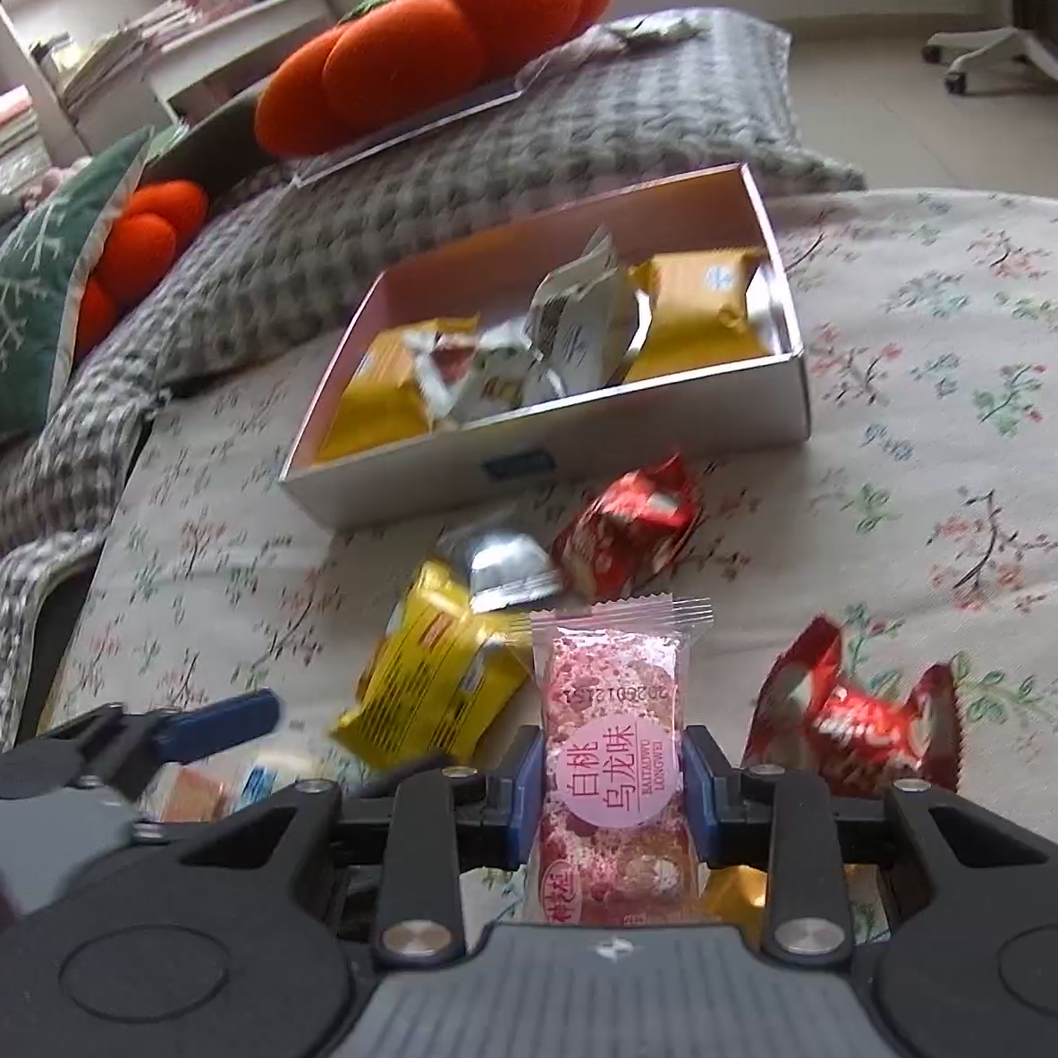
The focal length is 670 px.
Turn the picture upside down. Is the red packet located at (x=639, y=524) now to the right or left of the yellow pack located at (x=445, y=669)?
Left

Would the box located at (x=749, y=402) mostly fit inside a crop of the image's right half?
Yes

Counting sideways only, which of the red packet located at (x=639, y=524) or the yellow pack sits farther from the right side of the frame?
The yellow pack

